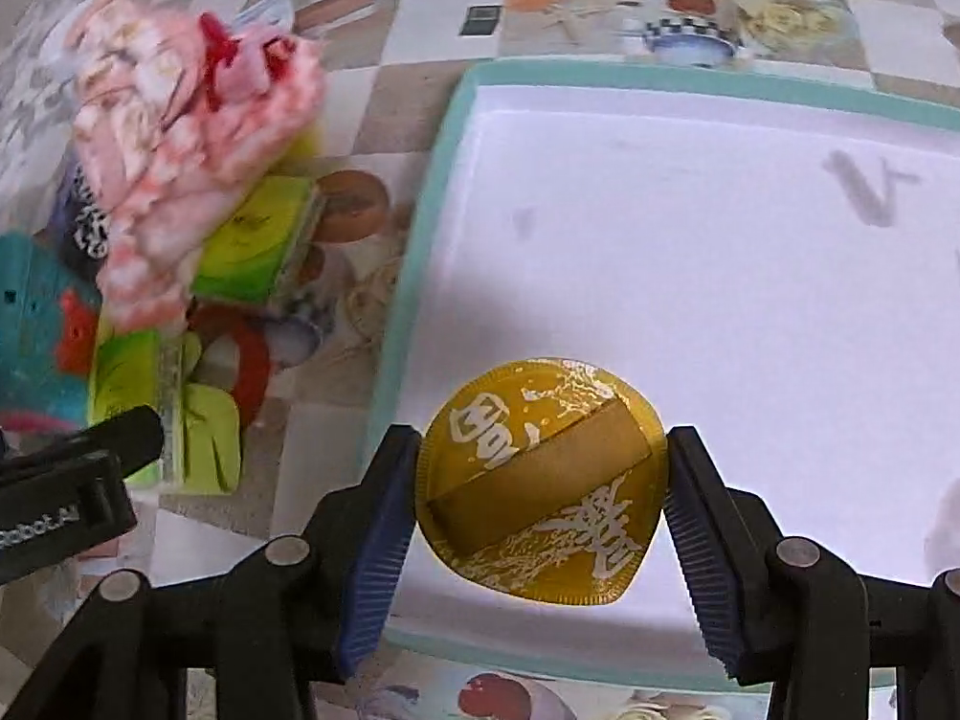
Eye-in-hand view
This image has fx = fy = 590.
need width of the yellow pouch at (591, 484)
49 mm

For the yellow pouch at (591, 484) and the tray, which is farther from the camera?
the tray

